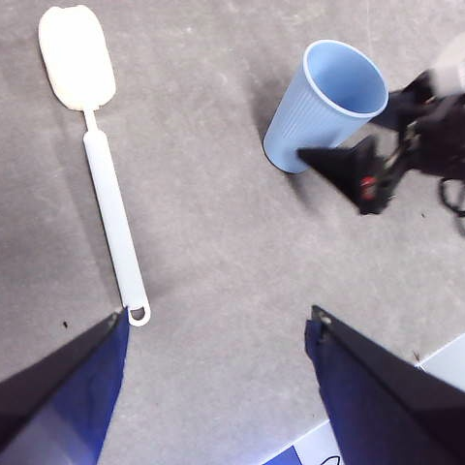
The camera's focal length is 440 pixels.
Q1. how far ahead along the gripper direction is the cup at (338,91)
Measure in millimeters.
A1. 314

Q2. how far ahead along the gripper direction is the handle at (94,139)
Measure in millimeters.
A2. 257

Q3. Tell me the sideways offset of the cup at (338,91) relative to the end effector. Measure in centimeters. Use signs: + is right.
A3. 11.0

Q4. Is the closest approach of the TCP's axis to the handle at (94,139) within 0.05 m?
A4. No

